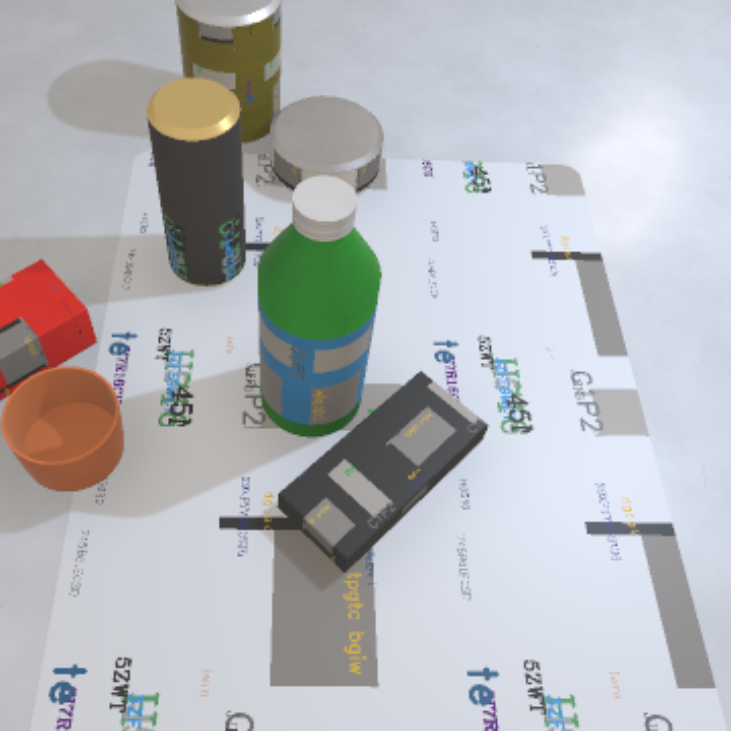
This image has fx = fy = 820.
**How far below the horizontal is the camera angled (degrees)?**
Approx. 55°.

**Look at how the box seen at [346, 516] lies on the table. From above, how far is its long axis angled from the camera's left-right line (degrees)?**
Approx. 47°.

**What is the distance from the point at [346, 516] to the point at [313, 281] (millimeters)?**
Approx. 136 millimeters.

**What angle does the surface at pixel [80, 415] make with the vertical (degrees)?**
Approx. 90°.

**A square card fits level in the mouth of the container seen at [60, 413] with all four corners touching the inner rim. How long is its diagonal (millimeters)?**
Approx. 60 millimeters.

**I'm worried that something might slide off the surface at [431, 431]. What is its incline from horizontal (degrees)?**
Approx. 0°.

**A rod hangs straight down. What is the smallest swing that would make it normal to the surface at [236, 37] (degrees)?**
Approx. 90°.

